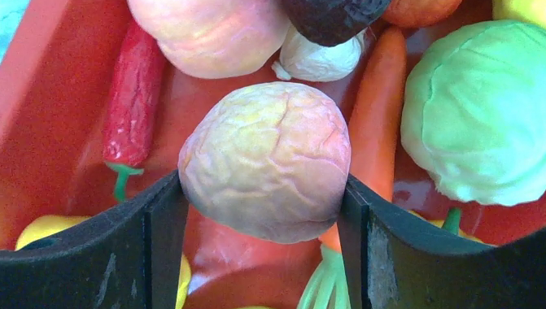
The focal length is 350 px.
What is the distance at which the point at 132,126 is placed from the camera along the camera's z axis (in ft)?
0.61

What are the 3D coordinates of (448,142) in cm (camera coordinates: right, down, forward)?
(8.6, -0.6, 17.1)

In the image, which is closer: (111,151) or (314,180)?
(314,180)

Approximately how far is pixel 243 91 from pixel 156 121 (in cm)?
10.2

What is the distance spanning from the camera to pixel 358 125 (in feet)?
0.67

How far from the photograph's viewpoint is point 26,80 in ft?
0.46

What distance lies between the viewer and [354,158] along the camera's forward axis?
0.20 meters

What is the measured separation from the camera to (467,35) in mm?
175

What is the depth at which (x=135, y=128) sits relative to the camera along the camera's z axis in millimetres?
187

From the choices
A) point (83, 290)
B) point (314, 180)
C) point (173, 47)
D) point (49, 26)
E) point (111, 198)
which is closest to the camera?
point (83, 290)

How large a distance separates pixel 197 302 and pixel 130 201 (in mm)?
135

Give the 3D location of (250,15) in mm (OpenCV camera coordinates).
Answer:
(-10, -61, 151)

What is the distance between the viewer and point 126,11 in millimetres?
181

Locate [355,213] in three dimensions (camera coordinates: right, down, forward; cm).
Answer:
(2.5, 1.8, 10.9)

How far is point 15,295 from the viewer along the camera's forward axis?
0.05 m

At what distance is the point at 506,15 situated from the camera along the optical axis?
19.8cm

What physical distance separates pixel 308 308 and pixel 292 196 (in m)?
0.12

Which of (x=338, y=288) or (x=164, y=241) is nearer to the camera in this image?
(x=164, y=241)

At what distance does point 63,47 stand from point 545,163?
0.22m

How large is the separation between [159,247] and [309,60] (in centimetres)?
12.4

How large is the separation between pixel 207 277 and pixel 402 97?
162 mm

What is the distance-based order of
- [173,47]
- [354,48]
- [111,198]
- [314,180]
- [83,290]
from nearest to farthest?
1. [83,290]
2. [314,180]
3. [173,47]
4. [354,48]
5. [111,198]

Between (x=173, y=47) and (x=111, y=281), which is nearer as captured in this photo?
(x=111, y=281)
